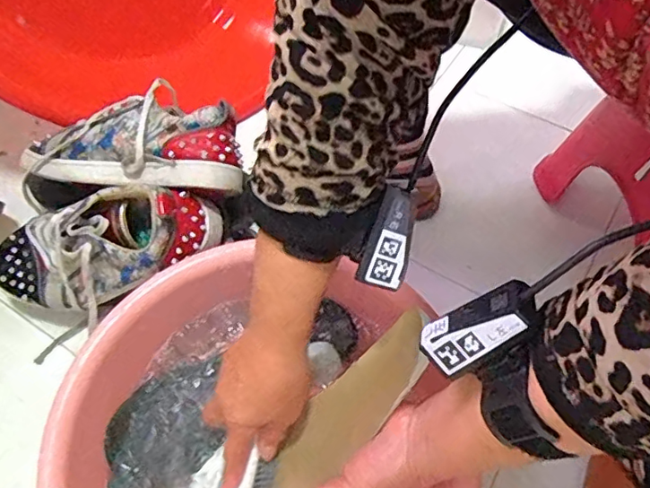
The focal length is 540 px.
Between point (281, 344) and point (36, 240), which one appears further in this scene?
point (36, 240)

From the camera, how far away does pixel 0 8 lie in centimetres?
74.9

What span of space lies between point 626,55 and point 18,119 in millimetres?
802

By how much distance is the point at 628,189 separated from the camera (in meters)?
0.52

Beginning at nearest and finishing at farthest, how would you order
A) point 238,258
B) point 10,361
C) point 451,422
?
point 451,422 < point 238,258 < point 10,361

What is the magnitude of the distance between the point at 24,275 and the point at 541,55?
69.0 cm

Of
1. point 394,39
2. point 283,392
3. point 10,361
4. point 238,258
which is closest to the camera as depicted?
point 394,39

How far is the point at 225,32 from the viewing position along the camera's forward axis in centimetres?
88.9

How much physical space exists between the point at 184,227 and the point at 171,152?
7.2 centimetres

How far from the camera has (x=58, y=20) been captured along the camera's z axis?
78.1cm

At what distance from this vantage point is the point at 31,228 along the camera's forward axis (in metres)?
0.56

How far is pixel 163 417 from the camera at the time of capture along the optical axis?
0.50m

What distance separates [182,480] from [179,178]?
0.883 ft

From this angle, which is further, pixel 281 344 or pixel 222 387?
pixel 222 387

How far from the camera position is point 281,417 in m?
0.41

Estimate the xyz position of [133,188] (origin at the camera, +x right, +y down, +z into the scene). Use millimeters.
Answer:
(-181, -52, 518)

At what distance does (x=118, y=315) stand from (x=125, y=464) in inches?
5.12

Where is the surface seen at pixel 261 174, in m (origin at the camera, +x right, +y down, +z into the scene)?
(-0.040, -0.044, 0.340)

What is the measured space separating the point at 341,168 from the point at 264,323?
0.13m

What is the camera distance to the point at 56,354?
0.60 m

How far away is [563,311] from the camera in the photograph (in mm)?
288

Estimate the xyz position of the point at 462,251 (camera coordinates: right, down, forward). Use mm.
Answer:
(172, 10, 667)

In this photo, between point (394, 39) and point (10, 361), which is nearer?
point (394, 39)
